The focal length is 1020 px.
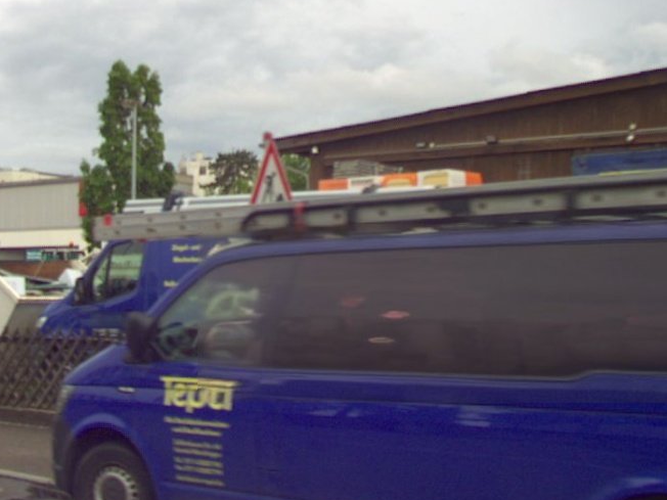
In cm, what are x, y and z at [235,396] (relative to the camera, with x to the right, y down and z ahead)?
(-57, 83, 589)

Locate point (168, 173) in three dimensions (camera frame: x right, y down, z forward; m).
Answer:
(-6.24, -2.81, 38.02)

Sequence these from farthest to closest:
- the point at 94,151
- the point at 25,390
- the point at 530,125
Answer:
the point at 94,151
the point at 530,125
the point at 25,390

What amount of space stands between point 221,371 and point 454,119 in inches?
753

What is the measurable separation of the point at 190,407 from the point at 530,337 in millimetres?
2073

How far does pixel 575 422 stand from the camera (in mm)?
4909

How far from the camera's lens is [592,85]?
74.8 ft

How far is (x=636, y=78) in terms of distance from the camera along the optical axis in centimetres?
2238

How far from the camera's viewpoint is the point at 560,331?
5.04 metres

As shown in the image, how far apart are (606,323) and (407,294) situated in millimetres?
987

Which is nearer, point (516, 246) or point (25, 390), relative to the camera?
point (516, 246)

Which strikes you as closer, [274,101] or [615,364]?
[615,364]

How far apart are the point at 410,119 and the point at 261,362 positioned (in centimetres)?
1945

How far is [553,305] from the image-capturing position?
16.7 feet

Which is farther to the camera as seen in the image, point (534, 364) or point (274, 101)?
point (274, 101)

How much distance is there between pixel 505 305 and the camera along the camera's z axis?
17.0 ft

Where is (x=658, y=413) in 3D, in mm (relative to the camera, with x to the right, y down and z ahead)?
(1378, 695, 4753)

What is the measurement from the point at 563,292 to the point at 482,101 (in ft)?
63.1

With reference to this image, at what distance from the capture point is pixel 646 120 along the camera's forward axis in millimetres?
22486

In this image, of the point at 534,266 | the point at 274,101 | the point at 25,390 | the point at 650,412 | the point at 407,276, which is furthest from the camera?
the point at 25,390

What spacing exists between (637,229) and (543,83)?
18.9 metres

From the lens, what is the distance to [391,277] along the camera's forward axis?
5.54m

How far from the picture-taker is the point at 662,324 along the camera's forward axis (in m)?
4.83
